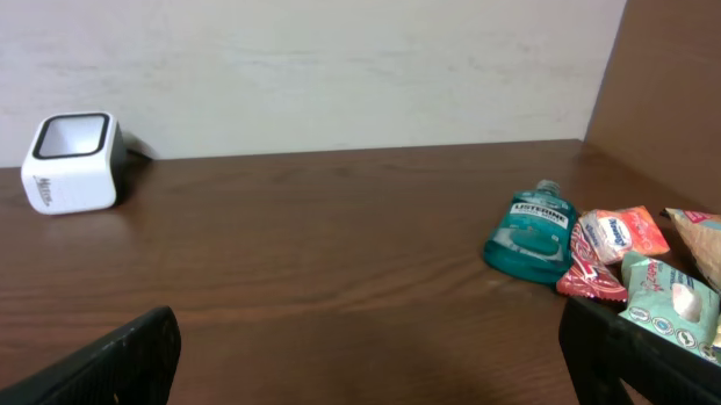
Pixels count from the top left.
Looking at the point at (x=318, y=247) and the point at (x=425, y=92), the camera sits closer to the point at (x=318, y=247).
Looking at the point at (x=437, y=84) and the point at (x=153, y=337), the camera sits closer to the point at (x=153, y=337).
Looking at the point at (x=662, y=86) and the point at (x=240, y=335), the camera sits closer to the point at (x=240, y=335).
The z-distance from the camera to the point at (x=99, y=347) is 0.07m.
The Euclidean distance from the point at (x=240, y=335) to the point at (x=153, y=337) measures 0.24m.
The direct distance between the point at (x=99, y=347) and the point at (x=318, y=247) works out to 0.33m.
